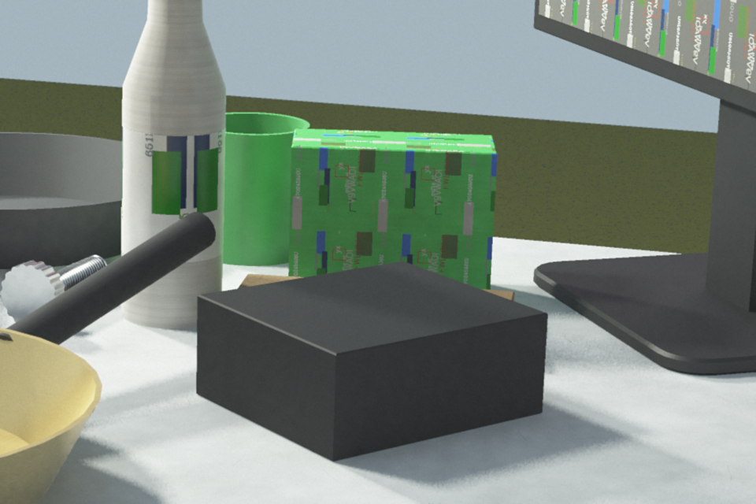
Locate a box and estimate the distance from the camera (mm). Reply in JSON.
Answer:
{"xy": [392, 202], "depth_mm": 1294}

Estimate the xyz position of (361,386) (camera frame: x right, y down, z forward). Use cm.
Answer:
(-0.8, 6.5, 103.5)

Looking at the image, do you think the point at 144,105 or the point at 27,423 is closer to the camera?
the point at 27,423

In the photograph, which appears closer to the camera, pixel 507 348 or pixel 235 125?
pixel 507 348

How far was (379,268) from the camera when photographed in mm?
1177

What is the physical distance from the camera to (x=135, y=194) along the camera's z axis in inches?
48.37

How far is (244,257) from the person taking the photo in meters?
1.383

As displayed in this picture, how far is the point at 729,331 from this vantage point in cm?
124.1

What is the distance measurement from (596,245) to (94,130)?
1.551 metres

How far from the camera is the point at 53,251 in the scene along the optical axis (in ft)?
4.445

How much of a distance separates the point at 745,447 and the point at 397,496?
0.197 metres

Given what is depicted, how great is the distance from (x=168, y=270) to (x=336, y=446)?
186 millimetres

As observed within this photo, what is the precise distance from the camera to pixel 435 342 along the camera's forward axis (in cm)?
105.8

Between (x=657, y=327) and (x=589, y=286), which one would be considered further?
(x=589, y=286)

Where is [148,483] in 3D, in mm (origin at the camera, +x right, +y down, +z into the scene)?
(-108, 109, 998)

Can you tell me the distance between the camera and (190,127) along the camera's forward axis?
3.982ft

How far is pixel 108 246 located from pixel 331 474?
40.9 centimetres

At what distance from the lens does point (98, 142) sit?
1.538 metres
